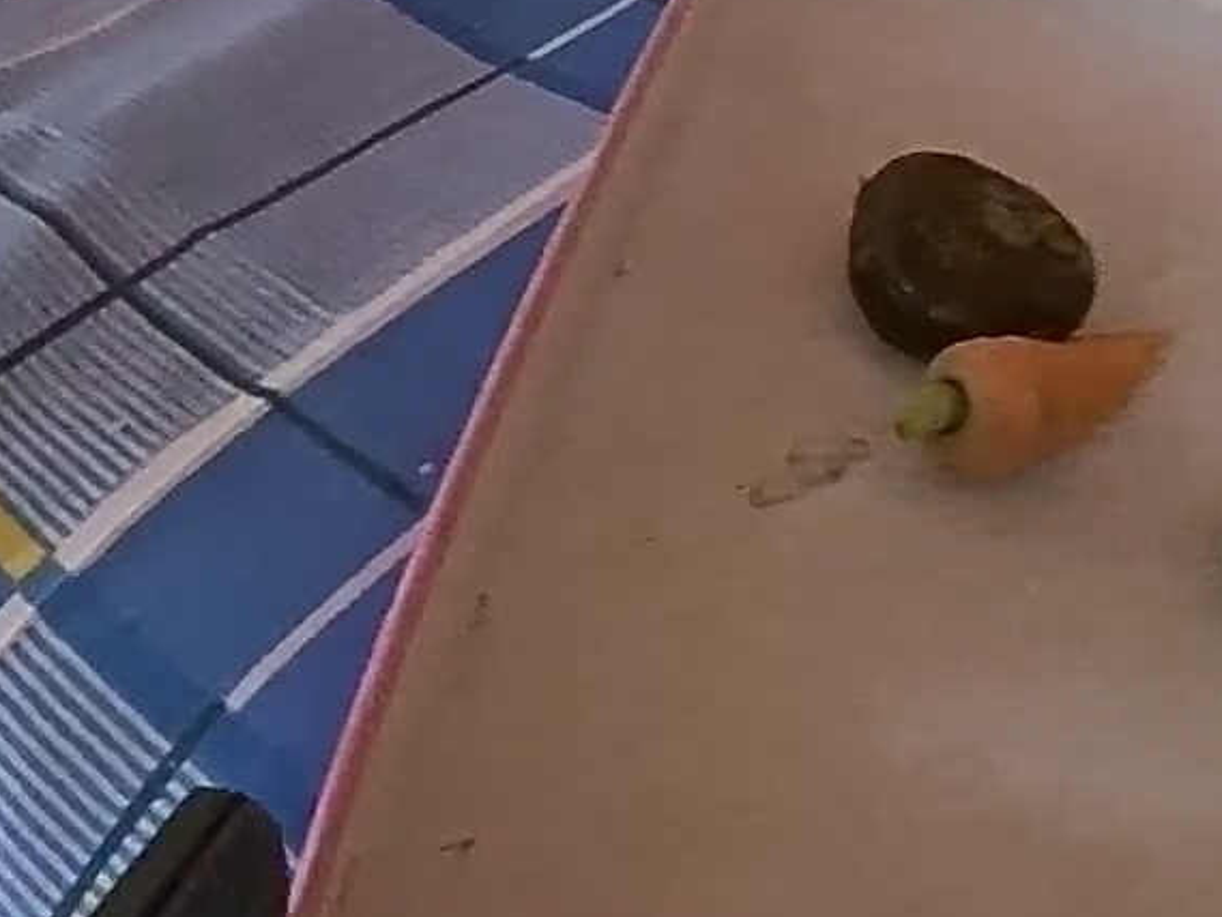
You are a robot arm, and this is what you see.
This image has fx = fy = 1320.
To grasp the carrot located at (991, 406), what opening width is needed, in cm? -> 2.0 cm
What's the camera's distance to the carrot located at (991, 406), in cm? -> 19.9 cm
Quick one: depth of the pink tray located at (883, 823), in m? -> 0.168 m
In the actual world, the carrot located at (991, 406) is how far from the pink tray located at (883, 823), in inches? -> 2.6 in
